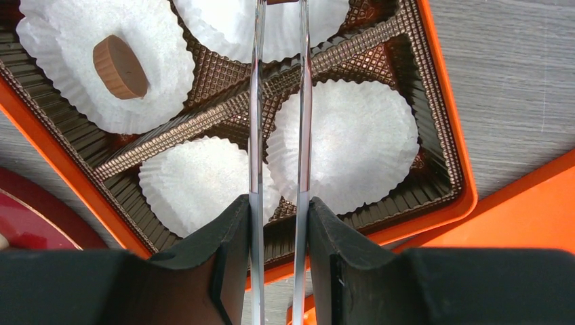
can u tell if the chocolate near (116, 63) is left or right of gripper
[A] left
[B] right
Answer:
[A] left
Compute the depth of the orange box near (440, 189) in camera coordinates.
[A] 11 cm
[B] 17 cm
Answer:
[B] 17 cm
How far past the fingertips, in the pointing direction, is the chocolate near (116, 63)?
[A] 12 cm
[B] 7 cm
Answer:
[B] 7 cm
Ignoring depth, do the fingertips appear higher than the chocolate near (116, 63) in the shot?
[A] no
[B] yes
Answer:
[A] no
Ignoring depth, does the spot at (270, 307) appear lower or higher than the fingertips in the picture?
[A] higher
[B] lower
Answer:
[B] lower
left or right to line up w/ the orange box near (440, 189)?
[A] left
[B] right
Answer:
[B] right
